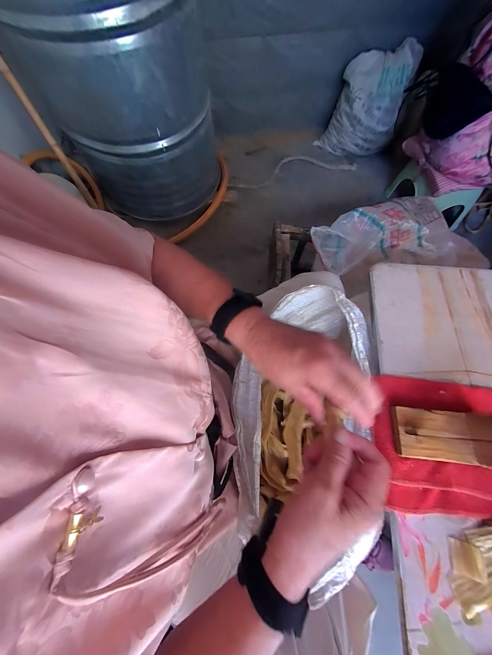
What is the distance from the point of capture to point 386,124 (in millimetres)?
1042

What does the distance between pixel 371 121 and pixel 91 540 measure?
156.9 cm

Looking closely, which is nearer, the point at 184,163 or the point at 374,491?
the point at 374,491

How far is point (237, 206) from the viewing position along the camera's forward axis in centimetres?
112.5

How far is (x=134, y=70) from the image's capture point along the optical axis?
60.4 centimetres

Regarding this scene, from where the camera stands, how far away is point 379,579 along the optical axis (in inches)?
24.88

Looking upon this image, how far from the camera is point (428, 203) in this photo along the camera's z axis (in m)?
0.569

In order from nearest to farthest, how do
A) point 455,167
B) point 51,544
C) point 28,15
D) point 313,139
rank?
point 51,544, point 28,15, point 455,167, point 313,139

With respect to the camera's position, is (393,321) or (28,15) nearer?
(393,321)

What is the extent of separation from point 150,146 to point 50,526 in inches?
38.54

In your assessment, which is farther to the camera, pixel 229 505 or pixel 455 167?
pixel 455 167

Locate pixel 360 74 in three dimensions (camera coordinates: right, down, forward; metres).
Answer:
(0.511, -1.133, 1.037)

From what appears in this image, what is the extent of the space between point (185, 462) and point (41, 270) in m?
0.169

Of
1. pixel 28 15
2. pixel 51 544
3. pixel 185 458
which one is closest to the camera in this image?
pixel 51 544

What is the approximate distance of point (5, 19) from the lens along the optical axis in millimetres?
511

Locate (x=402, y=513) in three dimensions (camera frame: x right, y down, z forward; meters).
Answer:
(0.190, 0.225, 0.280)

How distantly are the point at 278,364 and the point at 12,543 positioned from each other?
7.68 inches

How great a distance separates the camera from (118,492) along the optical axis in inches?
6.19

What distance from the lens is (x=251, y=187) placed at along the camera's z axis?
1193 millimetres

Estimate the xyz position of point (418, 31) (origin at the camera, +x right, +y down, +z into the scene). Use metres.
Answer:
(0.788, -1.356, 1.059)

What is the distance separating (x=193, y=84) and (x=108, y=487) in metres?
1.067

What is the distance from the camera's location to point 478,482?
285mm

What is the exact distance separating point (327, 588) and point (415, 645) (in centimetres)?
8.9
